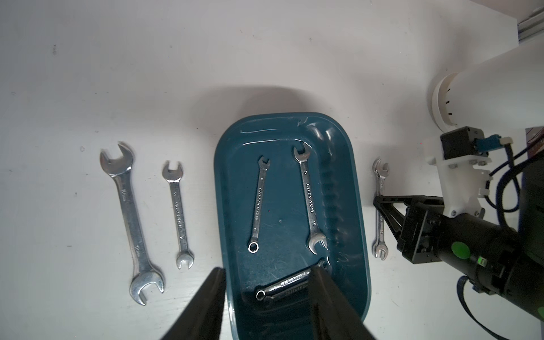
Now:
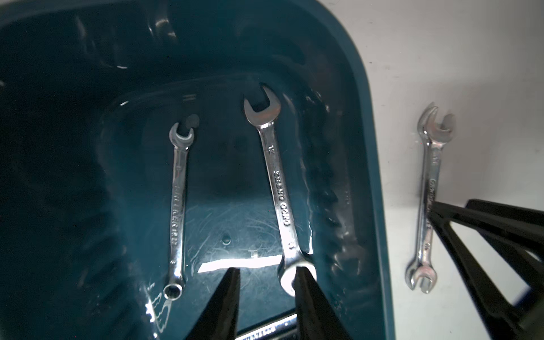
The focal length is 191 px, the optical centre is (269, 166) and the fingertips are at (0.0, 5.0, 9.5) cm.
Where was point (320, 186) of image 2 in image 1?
[329, 191]
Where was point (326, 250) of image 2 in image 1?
[332, 228]
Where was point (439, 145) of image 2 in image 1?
[383, 177]
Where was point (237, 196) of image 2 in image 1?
[287, 196]
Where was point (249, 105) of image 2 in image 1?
[296, 151]
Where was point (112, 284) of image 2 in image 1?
[228, 238]
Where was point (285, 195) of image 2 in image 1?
[311, 196]
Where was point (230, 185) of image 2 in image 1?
[284, 190]
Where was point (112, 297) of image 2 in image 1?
[228, 246]
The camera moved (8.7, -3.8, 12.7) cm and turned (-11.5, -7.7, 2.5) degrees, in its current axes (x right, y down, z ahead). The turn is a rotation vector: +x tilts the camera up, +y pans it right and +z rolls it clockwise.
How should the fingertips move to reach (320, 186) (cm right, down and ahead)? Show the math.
Same point in image 1: (329, 191)
Lens distortion: small
With the camera's turn undone = (329, 191) rotated by (11.5, 7.7, -2.5) degrees = (359, 149)
Parallax in x = 359 - 320 = 39 px
Pixels from centre = 359 - 269 = 90 px
Depth = (focal length * move right - pixels from centre * move ahead) / parallax = (191 * 8.7 - 90 * 12.7) / 39 = (1661.7 - 1143) / 39 = 518.7 / 39 = 13.3 cm
Right of the camera = (x - centre x) * depth / focal length = (320 - 269) * 13.3 / 191 = 3.6 cm
Down from the camera = (y - centre y) * depth / focal length = (186 - 166) * 13.3 / 191 = 1.4 cm
From the fingertips = (right, down, depth) - fingertips = (3.6, 1.4, 13.3) - (0.0, 5.0, 9.5) = (3.6, -3.6, 3.8) cm
Between the fingers? no
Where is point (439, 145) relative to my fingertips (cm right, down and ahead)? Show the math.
Same point in image 1: (383, 177)
Lens distortion: small
With the camera's turn undone = (383, 177) rotated by (11.5, 7.7, -2.5) degrees = (422, 131)
Parallax in x = 422 - 439 = -17 px
Pixels from centre = 422 - 269 = 153 px
Depth = (focal length * move right - pixels from centre * move ahead) / parallax = (191 * 8.7 - 153 * 12.7) / (-17) = (1661.7 - 1943.1) / (-17) = -281.4 / (-17) = 16.6 cm
Right of the camera: about 14.9 cm
Down from the camera: about -1.7 cm
From the fingertips = (right, down, depth) - fingertips = (14.9, -1.7, 16.6) - (0.0, 5.0, 9.5) = (14.9, -6.7, 7.1) cm
Between the fingers? no
